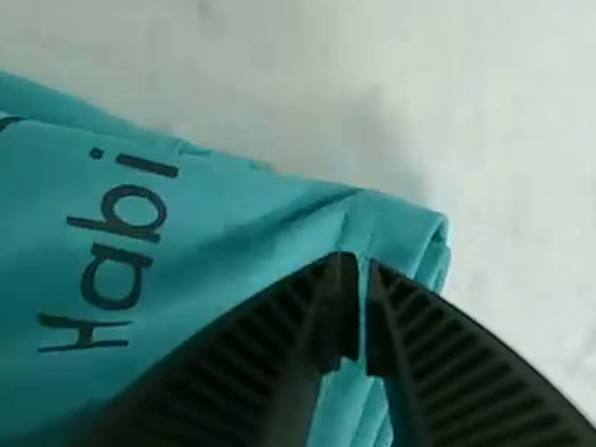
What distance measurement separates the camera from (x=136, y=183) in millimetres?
157

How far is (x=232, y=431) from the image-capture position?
3.70 inches

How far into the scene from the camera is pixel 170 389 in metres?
0.10

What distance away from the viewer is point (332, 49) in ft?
0.55

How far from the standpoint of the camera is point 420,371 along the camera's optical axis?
0.10 metres

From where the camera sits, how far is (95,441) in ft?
0.31

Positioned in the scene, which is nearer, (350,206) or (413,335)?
(413,335)

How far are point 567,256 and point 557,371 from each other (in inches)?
1.16

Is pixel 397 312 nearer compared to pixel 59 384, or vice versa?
pixel 397 312

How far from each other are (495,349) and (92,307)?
0.09 m

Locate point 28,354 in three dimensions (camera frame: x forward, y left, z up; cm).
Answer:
(16.5, 5.5, -2.7)

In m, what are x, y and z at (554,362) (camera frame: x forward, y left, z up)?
(0.179, -0.063, -0.035)

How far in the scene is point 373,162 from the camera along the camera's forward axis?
6.76 inches

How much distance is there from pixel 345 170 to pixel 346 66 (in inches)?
0.96

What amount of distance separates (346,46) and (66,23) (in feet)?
0.21

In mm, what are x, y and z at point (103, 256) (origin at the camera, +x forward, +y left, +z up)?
(160, 40, -7)

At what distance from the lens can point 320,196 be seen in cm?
16.0

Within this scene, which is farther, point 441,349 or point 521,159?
point 521,159

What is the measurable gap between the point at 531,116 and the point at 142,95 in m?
0.09

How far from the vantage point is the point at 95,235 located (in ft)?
0.52

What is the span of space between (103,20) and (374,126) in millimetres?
65
